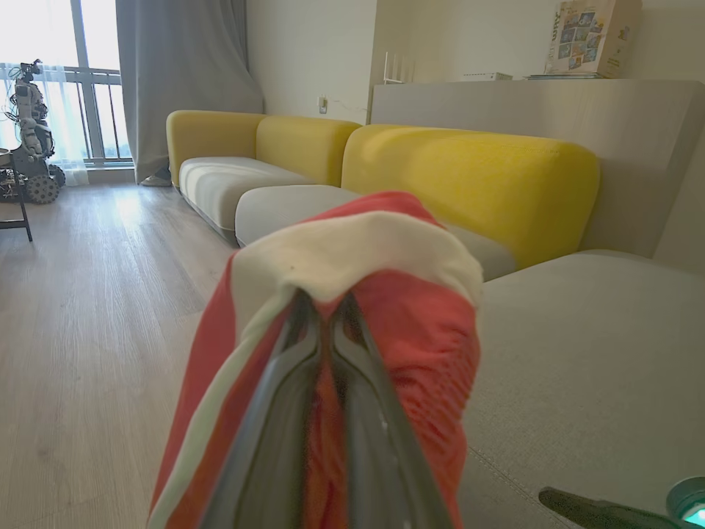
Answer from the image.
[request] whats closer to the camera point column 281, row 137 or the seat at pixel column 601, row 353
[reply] the seat at pixel column 601, row 353
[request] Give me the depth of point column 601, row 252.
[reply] 3.8 feet
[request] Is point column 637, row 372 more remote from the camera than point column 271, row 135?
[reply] no
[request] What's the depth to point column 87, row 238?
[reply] 6.1 feet
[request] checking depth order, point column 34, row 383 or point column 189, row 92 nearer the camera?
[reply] point column 34, row 383
